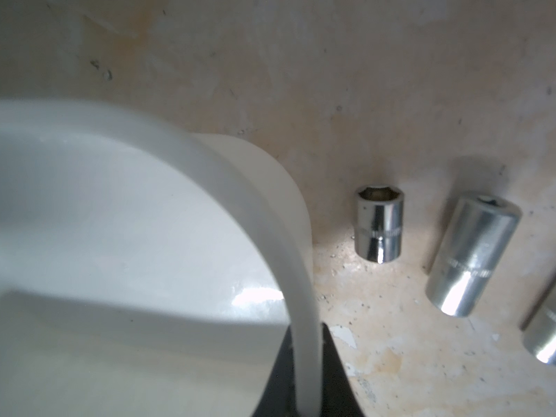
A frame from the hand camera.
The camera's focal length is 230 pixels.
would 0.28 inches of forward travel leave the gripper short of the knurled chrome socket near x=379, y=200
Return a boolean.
True
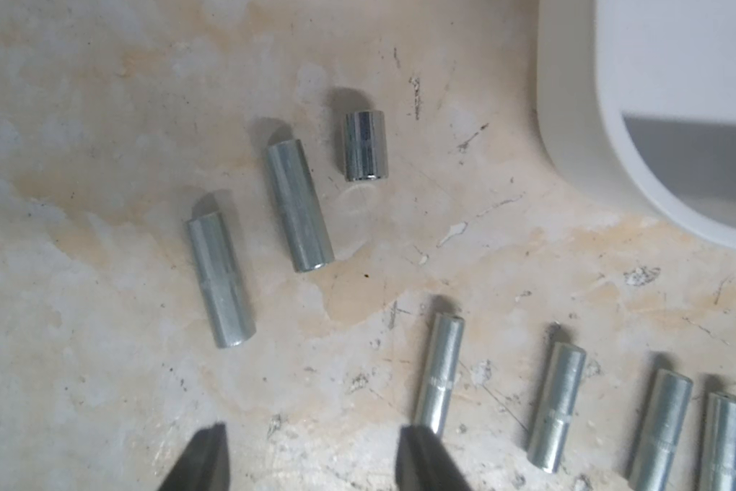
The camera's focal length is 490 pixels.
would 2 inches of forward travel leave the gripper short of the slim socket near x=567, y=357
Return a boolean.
True
